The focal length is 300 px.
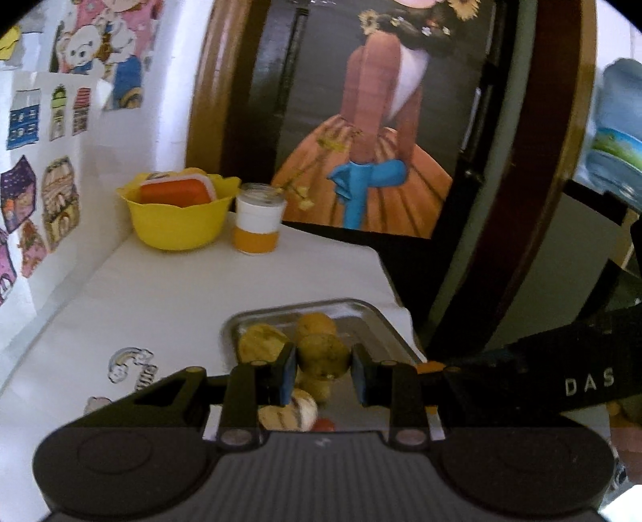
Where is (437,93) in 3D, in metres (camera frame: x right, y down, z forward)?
(0.355, -0.578, 0.747)

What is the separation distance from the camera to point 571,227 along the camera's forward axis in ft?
1.793

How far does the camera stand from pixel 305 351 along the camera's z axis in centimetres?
14.8

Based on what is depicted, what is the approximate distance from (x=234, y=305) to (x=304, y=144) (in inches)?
22.25

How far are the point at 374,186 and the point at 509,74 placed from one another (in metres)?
0.707

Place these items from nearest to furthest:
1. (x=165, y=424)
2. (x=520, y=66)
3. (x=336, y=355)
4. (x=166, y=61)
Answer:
(x=165, y=424)
(x=336, y=355)
(x=166, y=61)
(x=520, y=66)

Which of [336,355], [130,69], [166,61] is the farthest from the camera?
[166,61]

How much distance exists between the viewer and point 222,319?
0.352m

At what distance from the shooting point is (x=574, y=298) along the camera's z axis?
1.728ft

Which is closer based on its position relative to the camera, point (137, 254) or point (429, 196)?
point (137, 254)

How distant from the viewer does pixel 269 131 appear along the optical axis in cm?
72.3

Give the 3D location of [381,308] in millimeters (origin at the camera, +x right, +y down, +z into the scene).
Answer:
(85, 43, 434)

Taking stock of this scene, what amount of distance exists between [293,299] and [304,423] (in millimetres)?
220

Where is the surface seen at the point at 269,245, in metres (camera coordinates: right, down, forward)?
(-0.091, -0.057, 0.497)

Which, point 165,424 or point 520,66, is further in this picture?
point 520,66

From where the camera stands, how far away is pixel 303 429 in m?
0.217

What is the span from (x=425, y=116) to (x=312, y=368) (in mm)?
900

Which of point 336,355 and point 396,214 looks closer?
point 336,355

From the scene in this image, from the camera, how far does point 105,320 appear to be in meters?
0.289

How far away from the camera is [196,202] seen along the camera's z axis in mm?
417

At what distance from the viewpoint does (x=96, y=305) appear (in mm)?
304

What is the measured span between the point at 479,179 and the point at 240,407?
3.553ft

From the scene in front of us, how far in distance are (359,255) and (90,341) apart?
0.486 m
